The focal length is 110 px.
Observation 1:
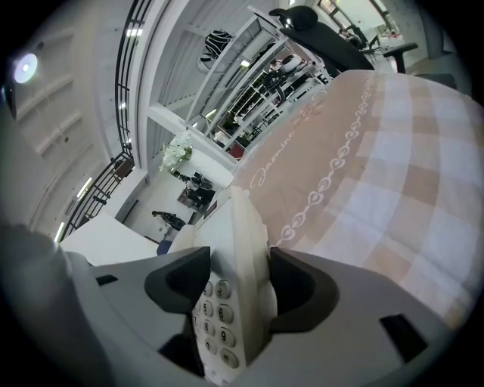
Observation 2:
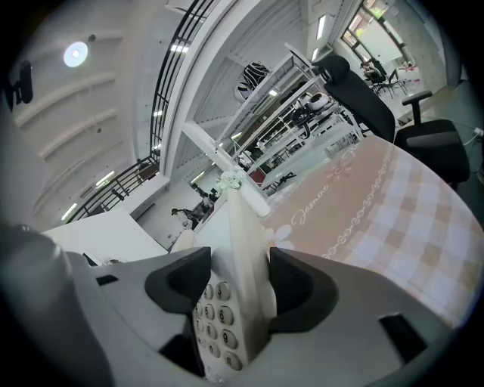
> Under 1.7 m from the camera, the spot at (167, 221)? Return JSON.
{"result": false}
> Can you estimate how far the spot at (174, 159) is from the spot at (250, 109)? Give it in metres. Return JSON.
{"result_m": 2.31}
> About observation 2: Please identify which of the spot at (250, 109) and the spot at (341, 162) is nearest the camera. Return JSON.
{"result": "spot at (341, 162)"}
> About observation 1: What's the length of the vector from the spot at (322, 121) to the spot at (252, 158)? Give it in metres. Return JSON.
{"result_m": 0.23}
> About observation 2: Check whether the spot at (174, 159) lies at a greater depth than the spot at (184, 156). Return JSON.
{"result": false}
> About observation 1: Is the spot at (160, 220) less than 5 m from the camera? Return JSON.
{"result": true}
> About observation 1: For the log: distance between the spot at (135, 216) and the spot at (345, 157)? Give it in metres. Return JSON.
{"result_m": 5.26}
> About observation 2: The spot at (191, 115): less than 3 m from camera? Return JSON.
{"result": true}
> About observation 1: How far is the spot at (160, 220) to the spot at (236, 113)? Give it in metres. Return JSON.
{"result_m": 6.25}
